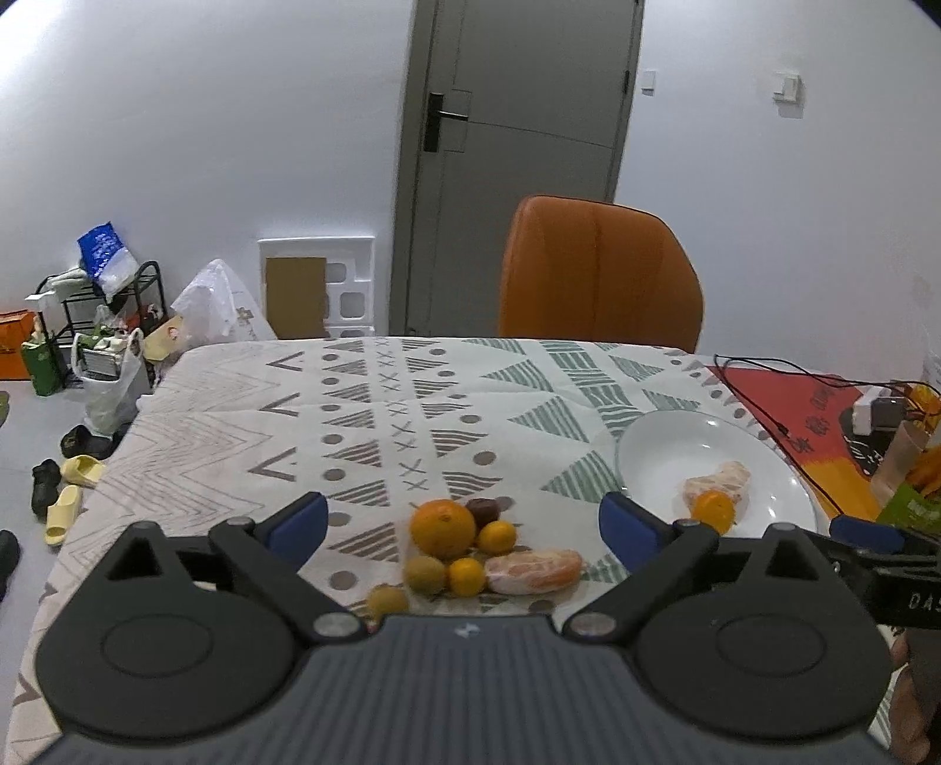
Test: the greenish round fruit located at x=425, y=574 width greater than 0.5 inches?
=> Yes
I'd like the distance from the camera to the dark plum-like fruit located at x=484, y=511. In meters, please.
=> 0.306 meters
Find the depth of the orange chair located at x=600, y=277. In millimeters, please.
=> 839 millimeters
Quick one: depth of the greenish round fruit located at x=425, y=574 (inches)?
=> 10.1 inches
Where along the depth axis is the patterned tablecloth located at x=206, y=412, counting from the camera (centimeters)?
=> 37.7 centimeters
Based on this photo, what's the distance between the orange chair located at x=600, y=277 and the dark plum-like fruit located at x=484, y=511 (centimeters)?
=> 67.3 centimeters
